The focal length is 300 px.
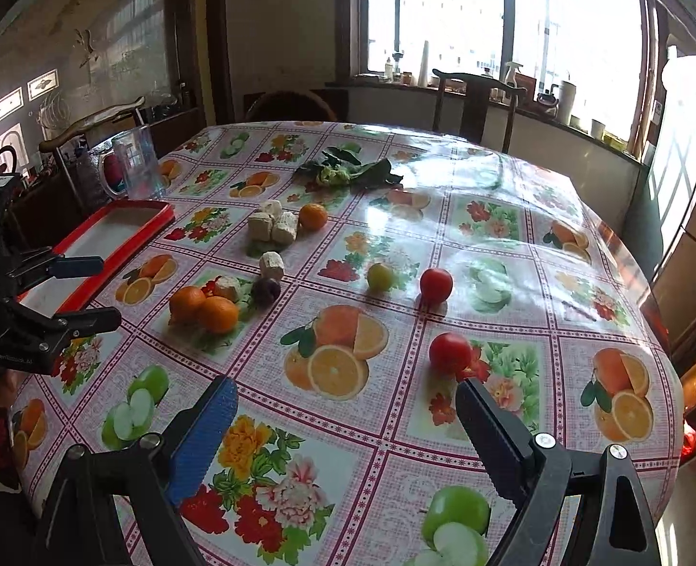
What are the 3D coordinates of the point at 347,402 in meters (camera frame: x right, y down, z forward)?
(0.000, 0.084, 0.196)

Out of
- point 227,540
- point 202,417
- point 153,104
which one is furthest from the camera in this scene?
point 153,104

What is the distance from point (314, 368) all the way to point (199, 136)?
0.651 metres

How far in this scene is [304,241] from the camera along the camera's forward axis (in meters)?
0.344

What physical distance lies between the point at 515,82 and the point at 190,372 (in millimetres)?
1759

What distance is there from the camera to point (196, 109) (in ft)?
4.550

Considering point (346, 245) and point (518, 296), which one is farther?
point (346, 245)

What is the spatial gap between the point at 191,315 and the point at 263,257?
9.1 centimetres

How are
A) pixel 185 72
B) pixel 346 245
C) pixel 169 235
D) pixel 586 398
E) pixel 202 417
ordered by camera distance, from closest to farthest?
pixel 202 417 < pixel 586 398 < pixel 346 245 < pixel 169 235 < pixel 185 72

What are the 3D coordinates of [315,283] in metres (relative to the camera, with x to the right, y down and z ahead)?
(-0.032, 0.000, 0.290)

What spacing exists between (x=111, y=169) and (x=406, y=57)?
1570mm

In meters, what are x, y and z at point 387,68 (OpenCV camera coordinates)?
(0.232, -1.247, 1.381)

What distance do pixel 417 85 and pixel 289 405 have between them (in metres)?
1.731

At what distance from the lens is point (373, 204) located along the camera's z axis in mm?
407

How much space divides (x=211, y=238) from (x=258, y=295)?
5.99 inches

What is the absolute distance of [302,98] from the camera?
1.599 meters

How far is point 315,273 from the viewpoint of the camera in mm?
301

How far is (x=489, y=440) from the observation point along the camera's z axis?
76mm

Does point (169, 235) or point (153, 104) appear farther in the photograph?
point (153, 104)

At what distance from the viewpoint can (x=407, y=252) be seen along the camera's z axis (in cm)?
32.7

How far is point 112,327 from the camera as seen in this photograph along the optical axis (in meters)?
0.160

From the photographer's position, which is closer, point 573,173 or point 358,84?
point 573,173

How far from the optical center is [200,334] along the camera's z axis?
0.238 m
